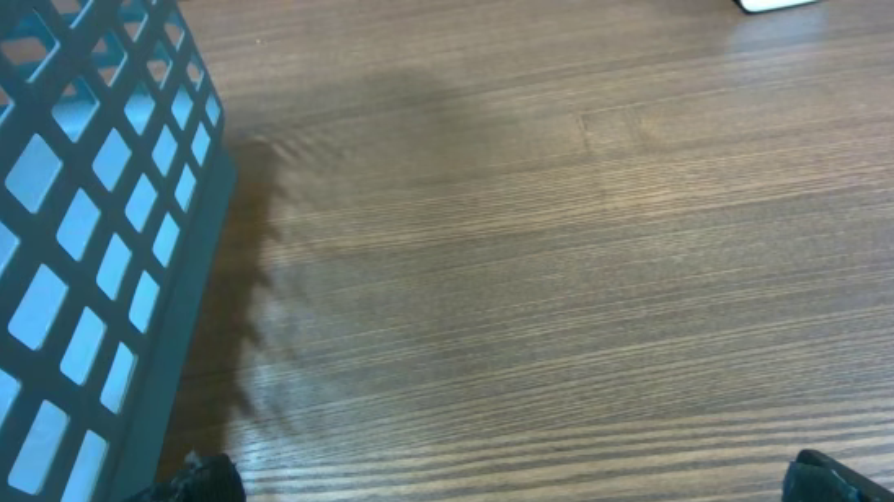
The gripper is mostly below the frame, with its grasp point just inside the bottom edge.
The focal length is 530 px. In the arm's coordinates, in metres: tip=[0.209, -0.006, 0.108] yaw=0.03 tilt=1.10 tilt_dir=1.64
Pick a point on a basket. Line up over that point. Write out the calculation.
Basket: at (115, 176)
Spot straight below the gripper: below the image
Gap right in the image ~ -0.167 m
Gap up in the image ~ 0.135 m
Image right, in the arm's axes = (cos(yaw), sin(yaw)) = (cos(0.03), sin(0.03)) = (1.000, 0.030)
Image up, in the arm's axes = (-sin(yaw), cos(yaw)) = (-0.030, 1.000)
Move = gap right * image right + gap up * image up = -0.167 * (1.000, 0.030) + 0.135 * (-0.030, 1.000) = (-0.171, 0.130) m
Goal = tip + move = (0.209, -0.006) + (-0.171, 0.130) = (0.038, 0.124) m
Distance to move = sqrt((-0.171)**2 + 0.130**2) = 0.215 m
Lined up already (within 0.02 m)? 0.215 >= 0.02, so no
